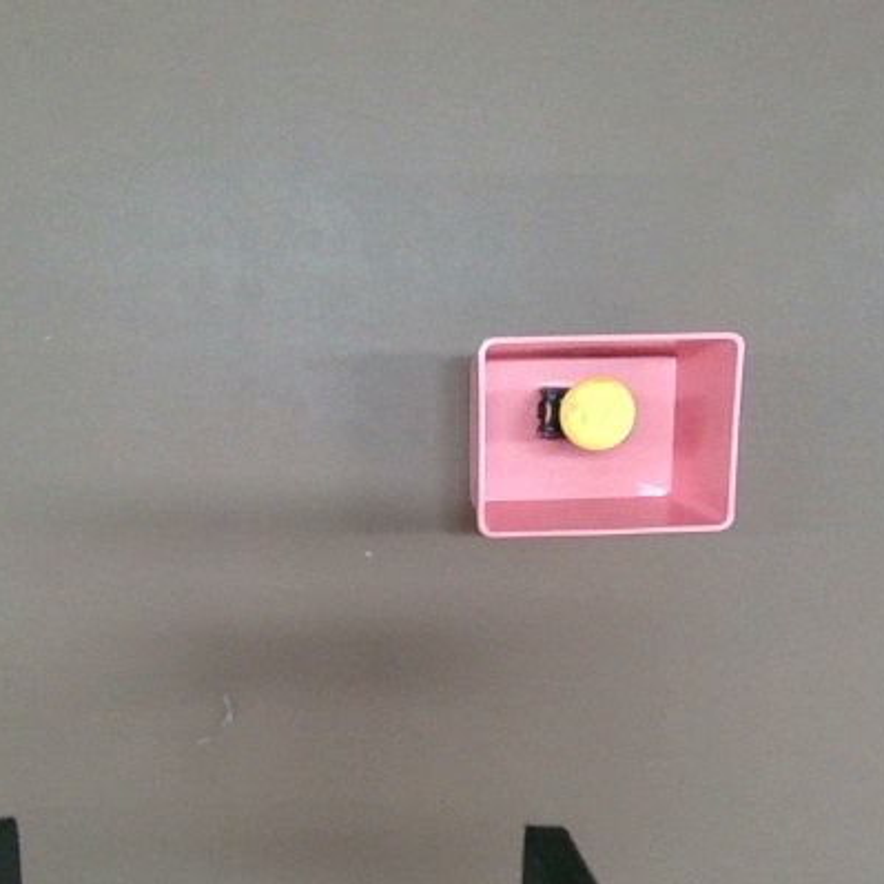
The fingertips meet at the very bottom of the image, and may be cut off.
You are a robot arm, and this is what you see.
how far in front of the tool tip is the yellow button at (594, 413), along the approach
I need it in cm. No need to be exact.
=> 30
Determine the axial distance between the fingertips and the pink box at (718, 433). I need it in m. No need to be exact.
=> 0.33
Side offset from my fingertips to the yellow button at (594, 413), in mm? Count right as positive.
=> 152
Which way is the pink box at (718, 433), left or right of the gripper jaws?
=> right
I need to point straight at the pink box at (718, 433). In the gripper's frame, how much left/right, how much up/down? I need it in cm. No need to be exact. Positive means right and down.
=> [23, -8]
